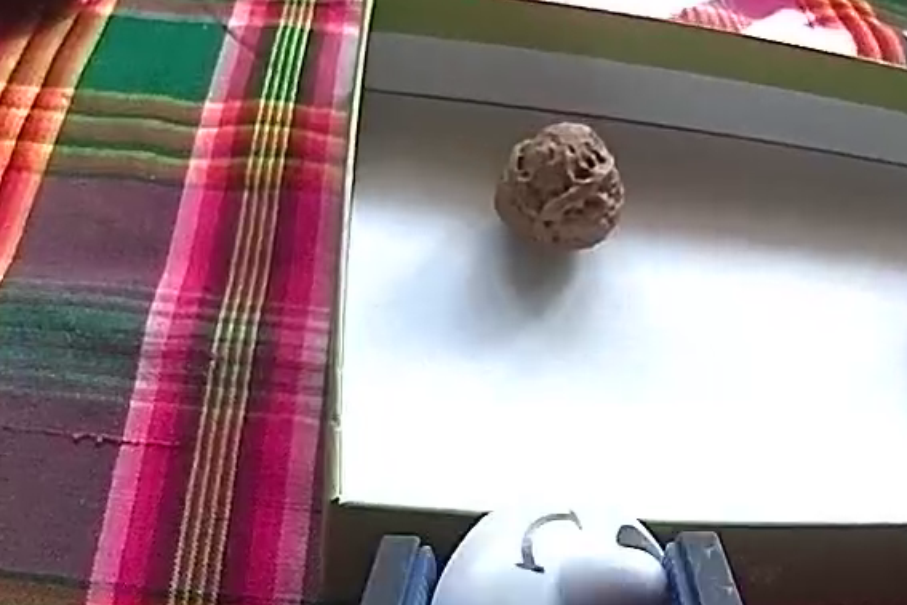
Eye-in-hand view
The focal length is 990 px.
The walnut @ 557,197 is the target. Which way does the box @ 787,362 have to move in the image to reach it, right or left?
left
With respect to the image's vertical axis, is the box @ 787,362 displaced down or up from the walnut?
down
Is the walnut too broad to fit between fingers with a 4 centimetres opening? (yes/no)
no
